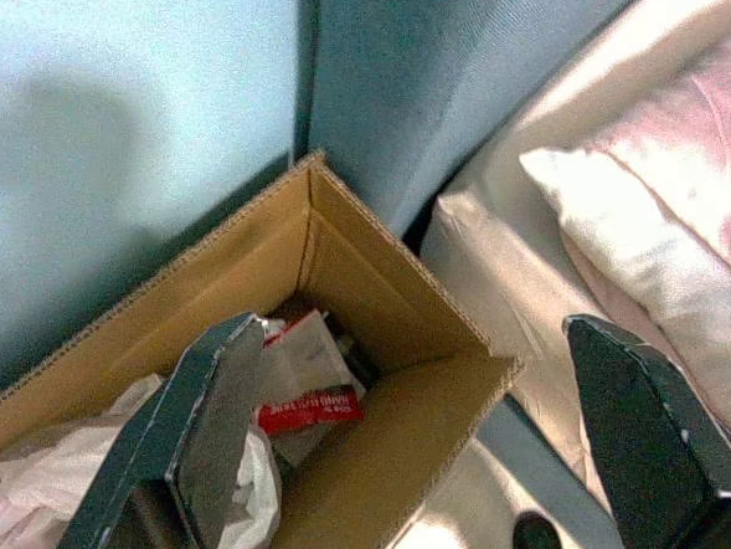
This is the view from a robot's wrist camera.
Give the 3D distance separating the white plastic bag near <55, 478> and the brown cardboard box near <392, 293>. (Unit: cm) Return JSON. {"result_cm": 27.3}
So how far away from us is the white plastic bag near <55, 478> in this picture? (Unit: cm) Return JSON. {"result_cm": 32.2}
Answer this for the image: the brown cardboard box near <392, 293> closer to the camera than pixel <152, 457>? Return JSON. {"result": false}
